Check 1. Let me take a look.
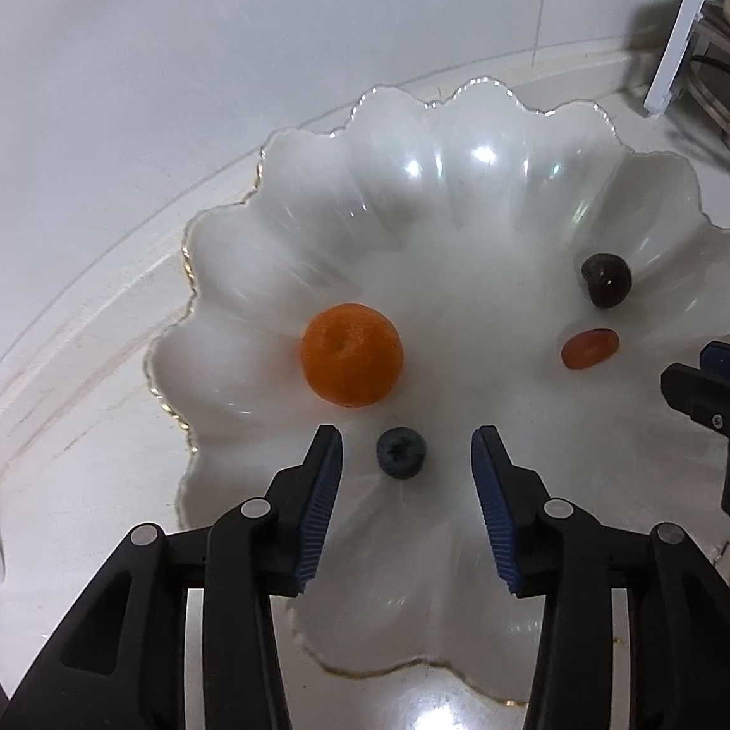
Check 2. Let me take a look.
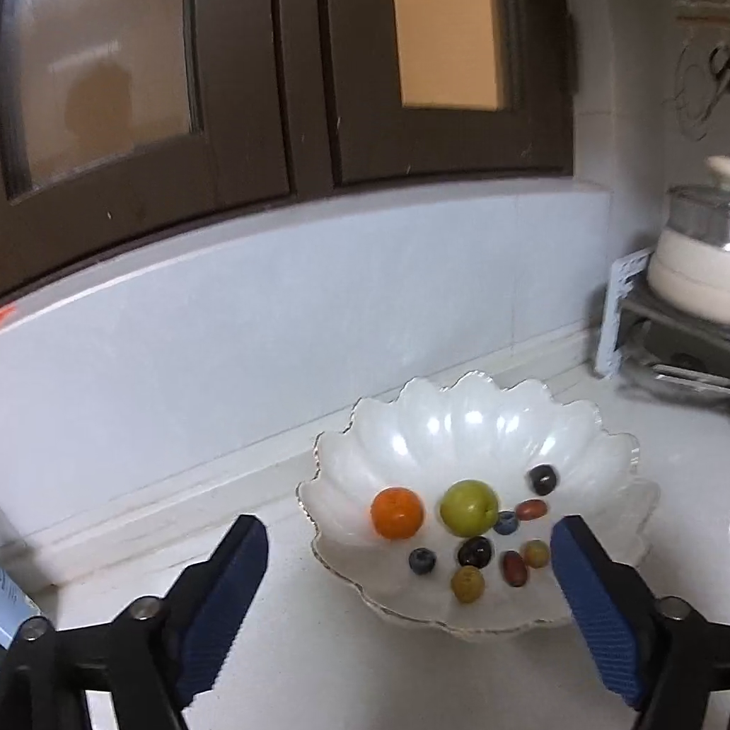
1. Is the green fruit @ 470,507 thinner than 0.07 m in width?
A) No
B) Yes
B)
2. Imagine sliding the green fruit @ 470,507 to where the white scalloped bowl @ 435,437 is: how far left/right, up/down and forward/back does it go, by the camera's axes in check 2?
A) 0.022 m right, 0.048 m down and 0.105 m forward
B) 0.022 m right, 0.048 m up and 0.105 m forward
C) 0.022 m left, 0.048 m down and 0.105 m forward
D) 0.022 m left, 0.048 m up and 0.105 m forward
D)
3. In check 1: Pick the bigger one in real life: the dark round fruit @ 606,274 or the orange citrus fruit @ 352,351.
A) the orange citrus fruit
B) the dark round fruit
A)
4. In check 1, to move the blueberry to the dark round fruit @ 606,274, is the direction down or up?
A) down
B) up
B)
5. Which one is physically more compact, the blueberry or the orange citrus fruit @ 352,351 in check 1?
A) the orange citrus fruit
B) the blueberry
B)
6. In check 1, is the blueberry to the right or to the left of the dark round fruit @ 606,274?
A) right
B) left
B)
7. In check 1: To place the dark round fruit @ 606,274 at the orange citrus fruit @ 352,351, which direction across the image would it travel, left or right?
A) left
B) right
A)
